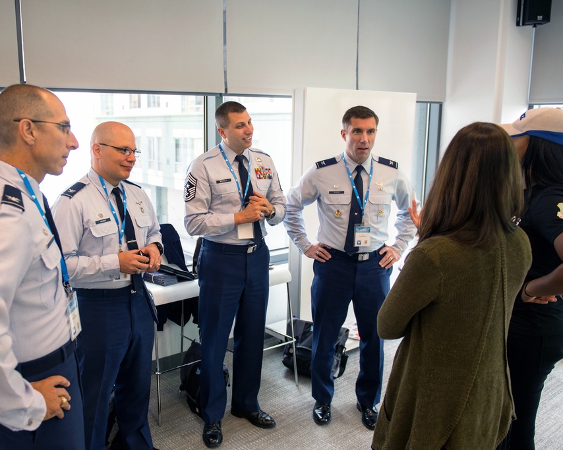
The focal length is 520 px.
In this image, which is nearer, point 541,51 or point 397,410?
point 397,410

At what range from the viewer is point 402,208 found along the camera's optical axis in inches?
131

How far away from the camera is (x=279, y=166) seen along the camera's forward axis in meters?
4.35

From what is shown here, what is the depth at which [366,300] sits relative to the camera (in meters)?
2.98

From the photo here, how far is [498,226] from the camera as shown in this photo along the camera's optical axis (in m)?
1.44

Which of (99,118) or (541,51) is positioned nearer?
(99,118)

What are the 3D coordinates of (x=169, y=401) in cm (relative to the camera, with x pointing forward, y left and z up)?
(335, 72, -113)

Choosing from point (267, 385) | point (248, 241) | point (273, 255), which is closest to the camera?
point (248, 241)

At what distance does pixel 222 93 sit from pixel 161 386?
2.03 m

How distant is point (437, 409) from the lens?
1492mm

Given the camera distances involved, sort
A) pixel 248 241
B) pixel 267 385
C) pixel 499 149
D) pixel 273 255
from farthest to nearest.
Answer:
pixel 273 255, pixel 267 385, pixel 248 241, pixel 499 149

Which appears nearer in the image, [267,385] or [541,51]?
[267,385]

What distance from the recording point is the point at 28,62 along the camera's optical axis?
2763 mm

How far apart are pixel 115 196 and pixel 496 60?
391 cm

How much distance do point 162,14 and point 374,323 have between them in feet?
7.40

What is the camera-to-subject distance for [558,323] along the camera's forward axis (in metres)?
1.85

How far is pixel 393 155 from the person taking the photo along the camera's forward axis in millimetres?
4195

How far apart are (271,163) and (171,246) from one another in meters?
0.87

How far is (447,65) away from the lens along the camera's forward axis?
5.20 m

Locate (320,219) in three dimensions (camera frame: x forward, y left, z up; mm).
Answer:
(3154, -236, 32)

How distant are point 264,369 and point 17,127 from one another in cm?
271

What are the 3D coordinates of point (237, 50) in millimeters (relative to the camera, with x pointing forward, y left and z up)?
(3591, 301, 1198)

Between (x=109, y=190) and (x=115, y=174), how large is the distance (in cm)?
8
